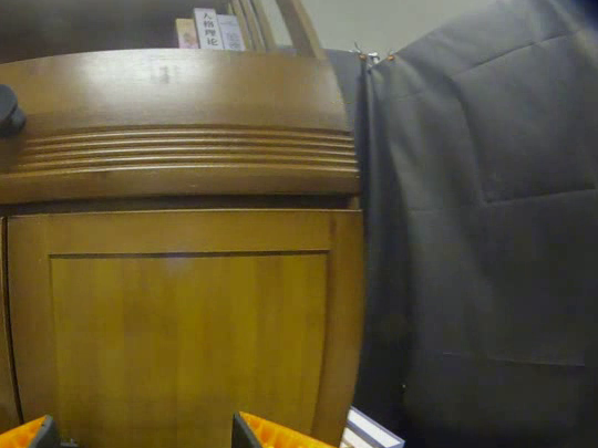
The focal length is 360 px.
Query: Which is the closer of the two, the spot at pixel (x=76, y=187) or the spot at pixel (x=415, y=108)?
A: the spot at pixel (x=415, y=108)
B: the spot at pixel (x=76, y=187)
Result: B
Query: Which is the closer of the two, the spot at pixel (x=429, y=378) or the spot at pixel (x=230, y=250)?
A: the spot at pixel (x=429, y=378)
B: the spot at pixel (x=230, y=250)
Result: B
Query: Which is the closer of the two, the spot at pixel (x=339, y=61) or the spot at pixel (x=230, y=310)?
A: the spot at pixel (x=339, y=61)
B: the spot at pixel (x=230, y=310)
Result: B
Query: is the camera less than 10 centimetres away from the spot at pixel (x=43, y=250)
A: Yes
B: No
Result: B
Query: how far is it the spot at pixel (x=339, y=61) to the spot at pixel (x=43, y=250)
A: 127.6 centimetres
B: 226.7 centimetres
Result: A
